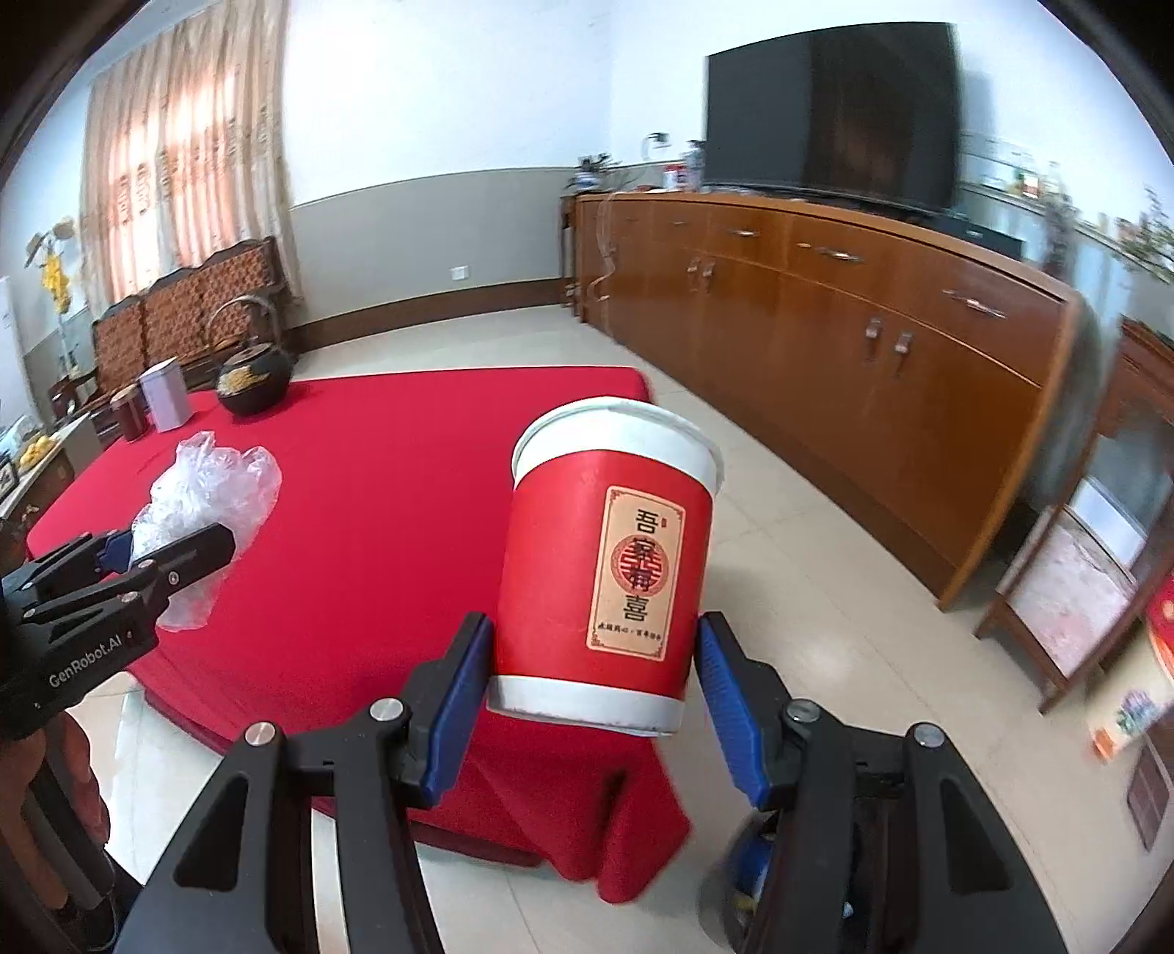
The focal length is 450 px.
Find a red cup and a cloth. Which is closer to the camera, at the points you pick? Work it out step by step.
Red cup: at (617, 481), depth ≈ 10.7 cm
Cloth: at (381, 541), depth ≈ 33.7 cm
Depths: 10.7 < 33.7
Closer to the camera: red cup
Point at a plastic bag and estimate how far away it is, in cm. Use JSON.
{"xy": [210, 485], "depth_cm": 15.2}
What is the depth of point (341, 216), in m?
1.971
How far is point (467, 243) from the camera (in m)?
2.393
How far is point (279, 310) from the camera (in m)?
2.051
